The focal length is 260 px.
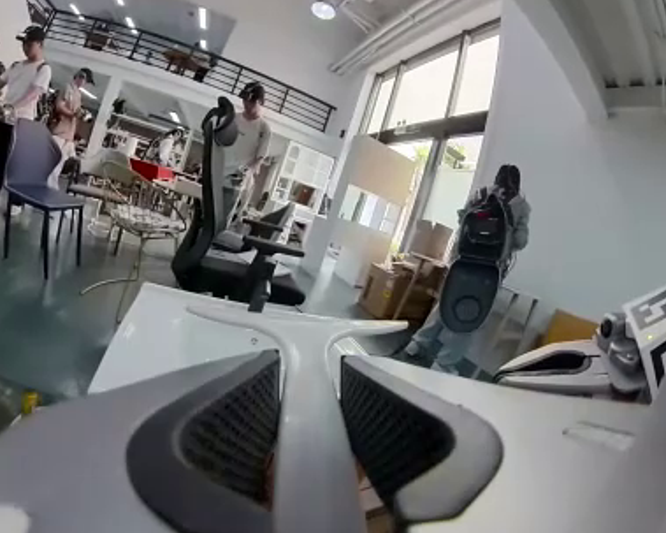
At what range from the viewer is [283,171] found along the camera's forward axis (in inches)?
181.93

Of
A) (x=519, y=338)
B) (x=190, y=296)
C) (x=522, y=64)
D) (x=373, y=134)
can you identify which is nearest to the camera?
(x=190, y=296)

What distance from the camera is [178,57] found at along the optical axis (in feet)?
14.550

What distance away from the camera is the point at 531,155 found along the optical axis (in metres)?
2.177

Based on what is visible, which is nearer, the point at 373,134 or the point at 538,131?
the point at 538,131

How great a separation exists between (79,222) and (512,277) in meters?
3.402

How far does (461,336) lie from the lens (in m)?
1.740

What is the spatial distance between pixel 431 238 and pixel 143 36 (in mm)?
7795

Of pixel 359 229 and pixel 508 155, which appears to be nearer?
pixel 508 155

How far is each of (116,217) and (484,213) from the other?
6.831ft

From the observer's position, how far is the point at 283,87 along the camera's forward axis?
5.592m

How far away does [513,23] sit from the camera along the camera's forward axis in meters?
2.204

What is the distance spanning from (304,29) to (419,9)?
332.9 cm

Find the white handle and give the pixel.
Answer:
[304, 484]

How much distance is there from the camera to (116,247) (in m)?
1.748

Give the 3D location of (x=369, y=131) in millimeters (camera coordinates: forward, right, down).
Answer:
(5453, 876, -3011)

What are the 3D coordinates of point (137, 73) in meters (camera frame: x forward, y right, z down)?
(3.967, -4.275, -4.167)

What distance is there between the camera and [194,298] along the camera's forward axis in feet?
2.230
